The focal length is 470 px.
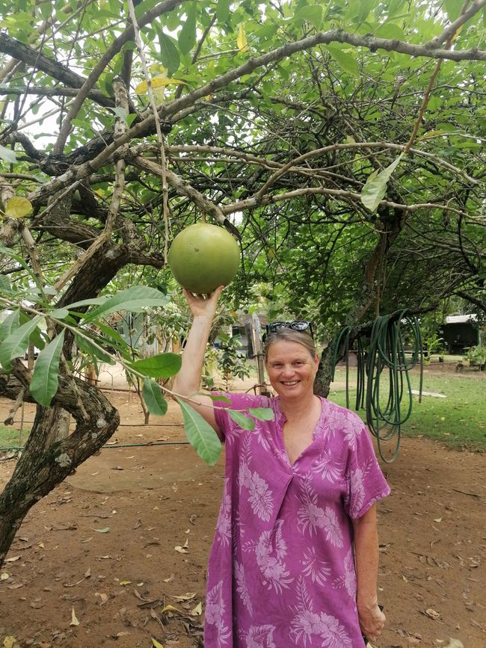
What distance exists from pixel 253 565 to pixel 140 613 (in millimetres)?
1510

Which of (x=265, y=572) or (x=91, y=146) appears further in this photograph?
(x=91, y=146)

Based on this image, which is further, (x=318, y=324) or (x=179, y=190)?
(x=318, y=324)

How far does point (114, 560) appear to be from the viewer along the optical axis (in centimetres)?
319

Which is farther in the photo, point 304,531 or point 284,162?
point 284,162

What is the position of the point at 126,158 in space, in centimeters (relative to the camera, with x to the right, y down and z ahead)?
(-37, -52, 149)

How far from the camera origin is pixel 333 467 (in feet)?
4.83

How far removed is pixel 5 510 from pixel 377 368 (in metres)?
3.12

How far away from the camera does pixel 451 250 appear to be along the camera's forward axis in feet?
14.3

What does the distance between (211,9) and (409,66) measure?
1153 millimetres

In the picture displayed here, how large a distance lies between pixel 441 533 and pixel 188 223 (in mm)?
3117

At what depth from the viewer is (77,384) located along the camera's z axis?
178 cm

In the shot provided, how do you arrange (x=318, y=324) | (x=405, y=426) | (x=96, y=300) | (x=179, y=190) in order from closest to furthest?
(x=96, y=300) < (x=179, y=190) < (x=318, y=324) < (x=405, y=426)

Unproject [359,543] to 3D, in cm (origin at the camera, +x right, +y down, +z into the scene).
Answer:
(37, 70, 152)

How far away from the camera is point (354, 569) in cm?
151

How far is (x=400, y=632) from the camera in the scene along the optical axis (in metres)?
2.51

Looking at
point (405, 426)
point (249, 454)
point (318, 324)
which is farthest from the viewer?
point (405, 426)

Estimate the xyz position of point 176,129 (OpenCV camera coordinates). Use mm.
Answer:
(-458, -1346, 3279)

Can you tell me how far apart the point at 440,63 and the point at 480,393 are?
474 inches

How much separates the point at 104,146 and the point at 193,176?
88cm

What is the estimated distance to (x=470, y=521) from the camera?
157 inches

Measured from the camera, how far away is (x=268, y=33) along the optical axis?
2098 millimetres

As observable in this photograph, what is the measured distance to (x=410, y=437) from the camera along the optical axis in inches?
282
